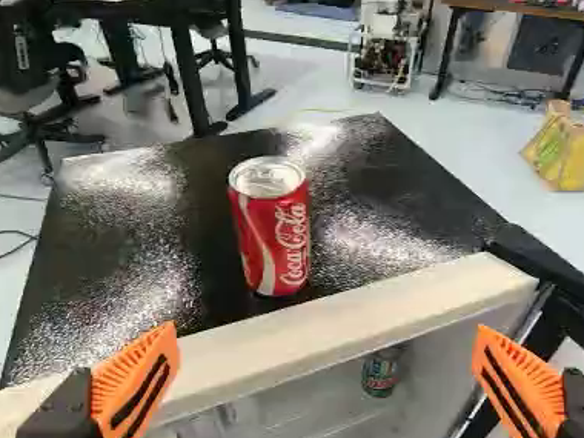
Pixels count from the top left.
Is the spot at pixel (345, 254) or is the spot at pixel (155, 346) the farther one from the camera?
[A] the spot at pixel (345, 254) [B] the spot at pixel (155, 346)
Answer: [A]
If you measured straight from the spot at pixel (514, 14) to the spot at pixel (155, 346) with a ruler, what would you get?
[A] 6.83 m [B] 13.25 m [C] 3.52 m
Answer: [C]
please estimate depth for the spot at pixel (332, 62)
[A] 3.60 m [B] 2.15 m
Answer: [A]
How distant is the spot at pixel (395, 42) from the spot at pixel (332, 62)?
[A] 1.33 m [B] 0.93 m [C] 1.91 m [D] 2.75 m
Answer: [B]
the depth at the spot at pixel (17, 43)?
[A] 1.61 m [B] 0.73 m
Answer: [A]
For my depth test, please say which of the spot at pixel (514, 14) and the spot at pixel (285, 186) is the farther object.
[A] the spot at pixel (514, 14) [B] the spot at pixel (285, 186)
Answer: [A]
